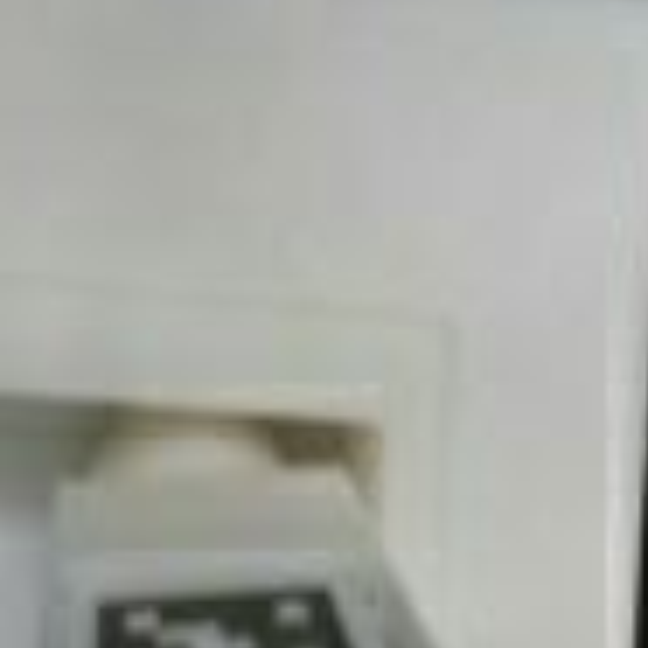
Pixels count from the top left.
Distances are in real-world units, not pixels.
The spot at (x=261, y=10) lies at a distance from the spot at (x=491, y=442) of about 3.4 cm.
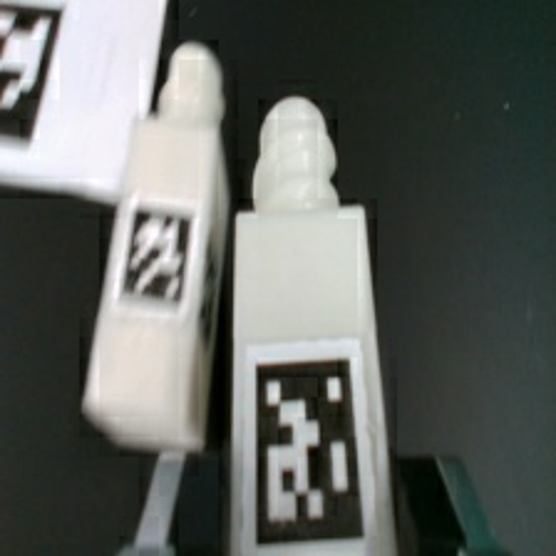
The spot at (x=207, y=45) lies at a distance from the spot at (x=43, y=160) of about 7.6 cm.
